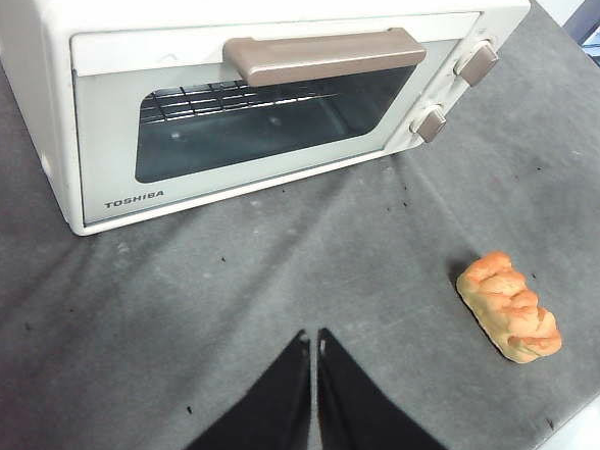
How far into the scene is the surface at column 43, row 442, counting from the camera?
The depth is 0.285 metres.
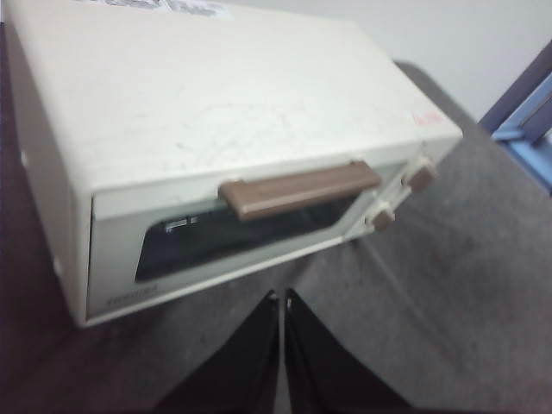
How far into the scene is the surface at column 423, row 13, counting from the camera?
The depth is 0.906 metres.
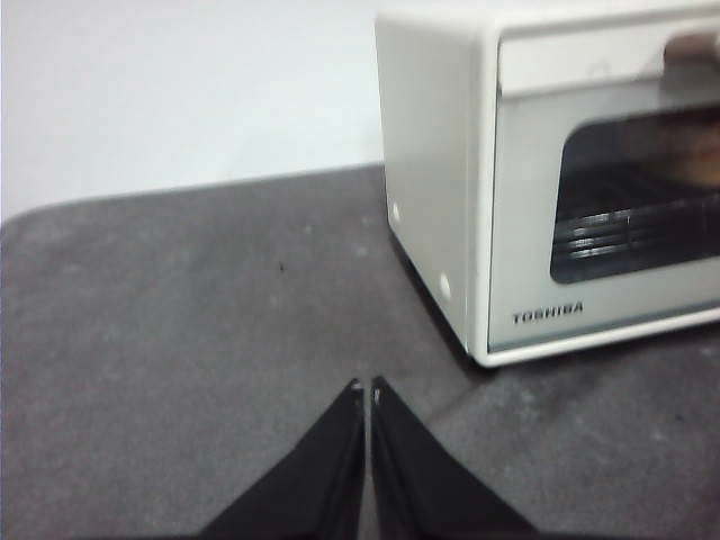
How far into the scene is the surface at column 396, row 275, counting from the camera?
The depth is 0.441 metres.
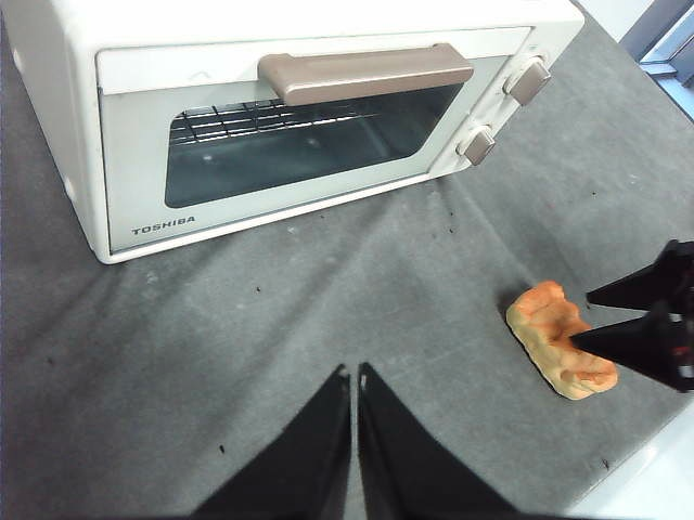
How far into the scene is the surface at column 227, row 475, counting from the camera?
The depth is 0.314 metres.
